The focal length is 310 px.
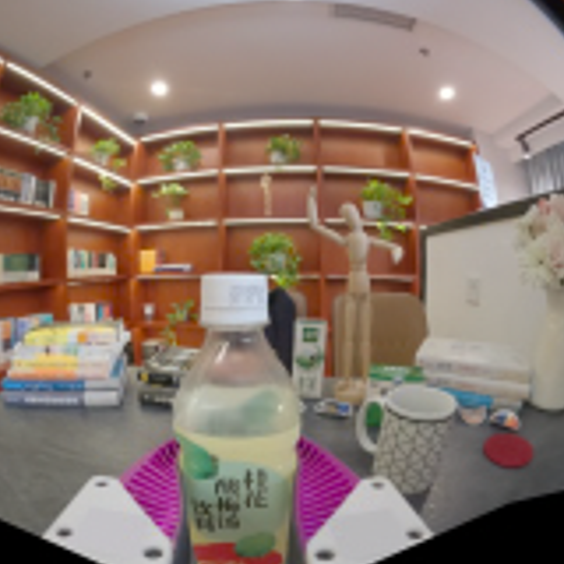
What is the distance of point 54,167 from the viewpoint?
159.7 cm

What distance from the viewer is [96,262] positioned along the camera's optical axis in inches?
88.29

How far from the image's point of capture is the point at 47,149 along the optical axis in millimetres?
1371

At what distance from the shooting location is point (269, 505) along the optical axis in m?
0.098

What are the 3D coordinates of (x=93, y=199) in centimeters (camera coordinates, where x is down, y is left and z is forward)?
(-76.7, 159.4, 224.2)

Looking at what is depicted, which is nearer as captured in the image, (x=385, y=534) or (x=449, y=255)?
(x=385, y=534)

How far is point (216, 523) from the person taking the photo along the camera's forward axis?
9.3 centimetres

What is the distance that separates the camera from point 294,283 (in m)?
2.347

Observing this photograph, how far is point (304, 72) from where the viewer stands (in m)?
1.880

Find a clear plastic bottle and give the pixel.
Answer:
[237,449]

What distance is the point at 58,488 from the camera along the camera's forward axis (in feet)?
0.631

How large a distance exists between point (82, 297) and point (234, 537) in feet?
8.513

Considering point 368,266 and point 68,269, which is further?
point 368,266

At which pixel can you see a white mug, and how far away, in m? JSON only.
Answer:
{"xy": [410, 435], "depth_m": 0.238}

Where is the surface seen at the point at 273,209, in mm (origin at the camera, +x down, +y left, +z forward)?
(-619, 64, 2589)

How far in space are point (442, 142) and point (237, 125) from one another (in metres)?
1.926

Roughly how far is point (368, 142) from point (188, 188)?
1.704 m

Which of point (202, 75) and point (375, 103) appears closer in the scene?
point (202, 75)

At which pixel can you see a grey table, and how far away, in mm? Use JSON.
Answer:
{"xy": [19, 456], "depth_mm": 217}

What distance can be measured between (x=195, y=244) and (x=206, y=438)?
2.726 m
